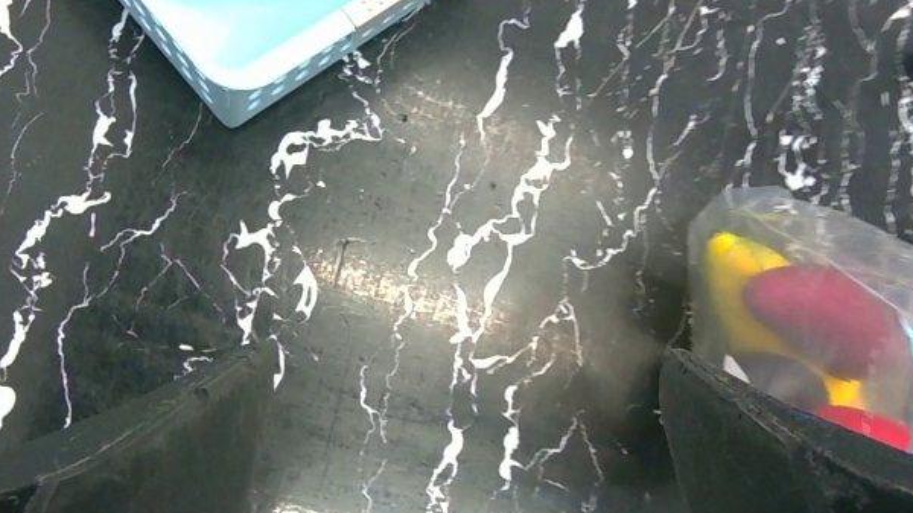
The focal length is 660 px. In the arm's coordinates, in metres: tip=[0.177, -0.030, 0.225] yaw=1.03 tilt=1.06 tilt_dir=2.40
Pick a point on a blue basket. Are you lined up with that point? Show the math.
Blue basket: pixel (254, 25)
Going straight down, the gripper lands at: (333, 377)
Error right in the picture ≈ -0.049 m
Error up in the picture ≈ 0.185 m
Picture right, in the arm's axes = (cos(yaw), sin(yaw)) = (cos(1.03), sin(1.03)) = (0.515, 0.857)
Picture up, in the arm's axes = (-sin(yaw), cos(yaw)) = (-0.857, 0.515)
Move = error right * picture right + error up * picture up = -0.049 * (0.515, 0.857) + 0.185 * (-0.857, 0.515) = (-0.184, 0.053) m
Target = tip + move = (0.177, -0.030) + (-0.184, 0.053) = (-0.007, 0.023) m
Distance to move = sqrt((-0.184)^2 + 0.053^2) = 0.191 m
Lined up (within 0.02 m)? 0.191 >= 0.02, so no
